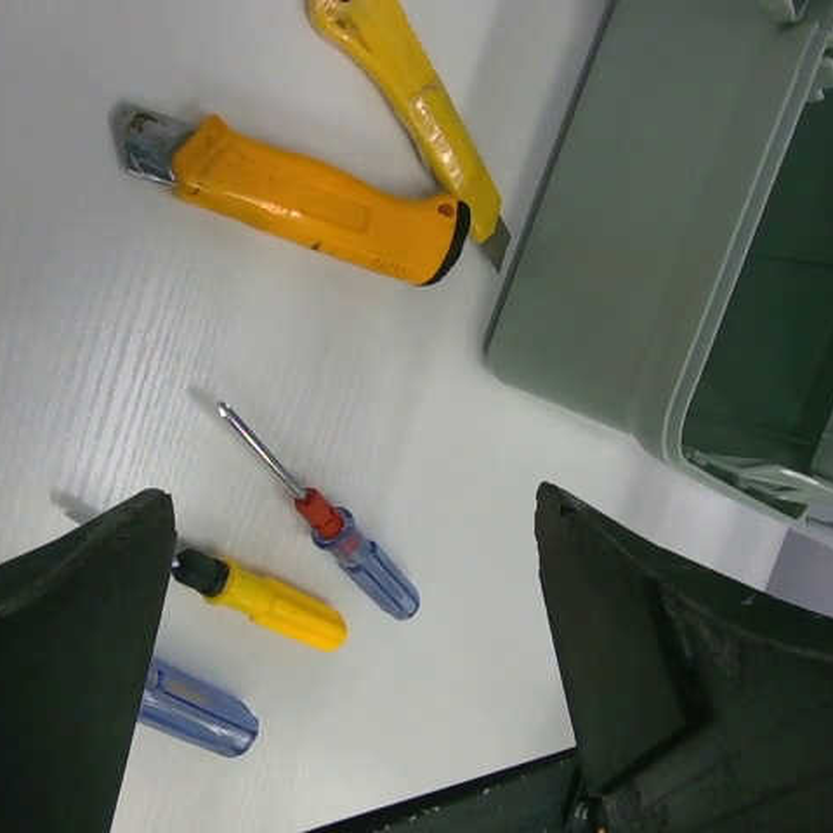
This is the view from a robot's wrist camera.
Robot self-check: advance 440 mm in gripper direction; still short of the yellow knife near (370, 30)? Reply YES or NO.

NO

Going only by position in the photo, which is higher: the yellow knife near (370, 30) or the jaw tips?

the yellow knife near (370, 30)

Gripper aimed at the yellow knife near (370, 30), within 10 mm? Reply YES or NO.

NO

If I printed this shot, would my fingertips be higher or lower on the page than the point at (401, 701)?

higher

